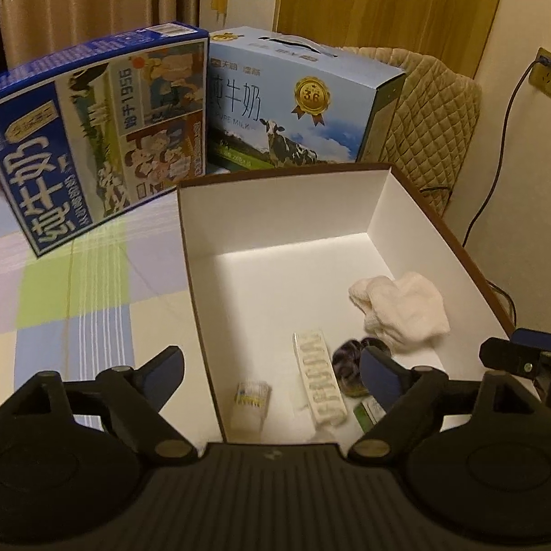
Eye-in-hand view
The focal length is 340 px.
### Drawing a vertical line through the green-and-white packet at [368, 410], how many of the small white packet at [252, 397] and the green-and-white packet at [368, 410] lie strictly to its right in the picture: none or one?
None

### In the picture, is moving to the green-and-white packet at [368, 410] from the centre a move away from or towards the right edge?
Towards

